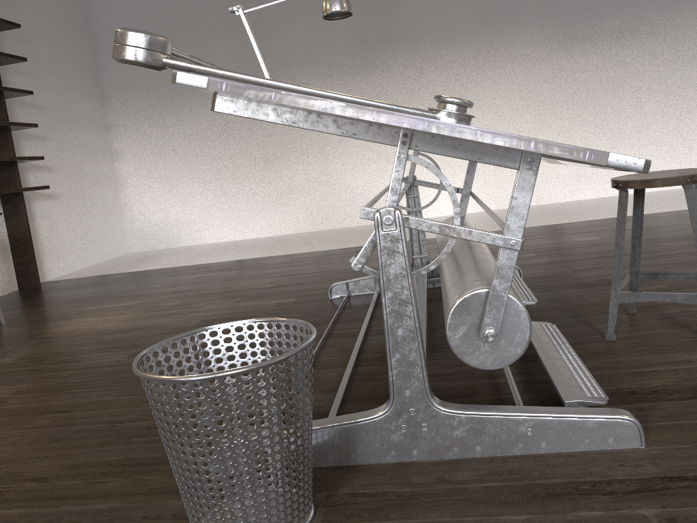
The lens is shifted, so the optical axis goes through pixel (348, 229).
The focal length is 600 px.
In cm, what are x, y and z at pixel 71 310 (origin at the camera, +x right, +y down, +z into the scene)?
(-172, 50, 375)

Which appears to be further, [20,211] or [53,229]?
[53,229]

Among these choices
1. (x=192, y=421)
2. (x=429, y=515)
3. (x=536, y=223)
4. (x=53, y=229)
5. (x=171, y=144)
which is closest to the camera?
(x=192, y=421)

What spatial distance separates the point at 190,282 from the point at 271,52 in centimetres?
309

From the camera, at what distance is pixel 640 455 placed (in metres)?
1.27

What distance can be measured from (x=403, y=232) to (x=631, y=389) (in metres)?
0.81

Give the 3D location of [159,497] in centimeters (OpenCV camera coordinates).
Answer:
(-43, 60, 136)

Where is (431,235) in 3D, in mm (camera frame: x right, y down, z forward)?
(692, 44, 4999)

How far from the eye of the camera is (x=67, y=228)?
5737mm

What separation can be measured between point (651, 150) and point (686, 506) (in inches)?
219

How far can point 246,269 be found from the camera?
4485 millimetres

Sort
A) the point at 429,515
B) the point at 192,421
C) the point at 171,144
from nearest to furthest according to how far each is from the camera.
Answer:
the point at 192,421, the point at 429,515, the point at 171,144

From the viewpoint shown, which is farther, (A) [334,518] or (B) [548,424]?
(B) [548,424]

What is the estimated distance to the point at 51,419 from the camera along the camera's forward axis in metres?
1.93

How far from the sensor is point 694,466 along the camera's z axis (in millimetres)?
1208

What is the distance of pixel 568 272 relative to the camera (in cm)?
302

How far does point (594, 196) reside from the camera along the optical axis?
6.09 meters

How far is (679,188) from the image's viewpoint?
597cm

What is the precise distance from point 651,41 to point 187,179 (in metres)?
4.93

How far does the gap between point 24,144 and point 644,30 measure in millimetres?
5841

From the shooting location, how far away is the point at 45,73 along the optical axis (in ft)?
18.7

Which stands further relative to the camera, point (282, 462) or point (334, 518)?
point (334, 518)

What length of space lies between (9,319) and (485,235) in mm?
3469
